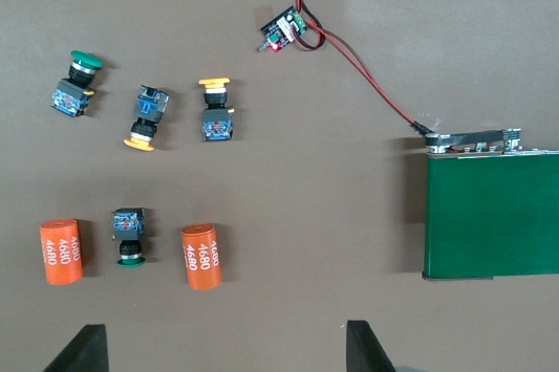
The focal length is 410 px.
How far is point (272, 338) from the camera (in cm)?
59.7
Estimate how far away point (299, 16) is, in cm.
50.0
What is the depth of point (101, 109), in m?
0.543
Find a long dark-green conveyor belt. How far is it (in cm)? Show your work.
Pixel: (506, 213)
Endpoints: (504, 130), (504, 276)
Size in the image = 276 - 130 = 146 px
Real size ≈ 17.6 cm
Depth = focal length × real size / size in the image = 410 × 17.6 / 146 = 49.4 cm
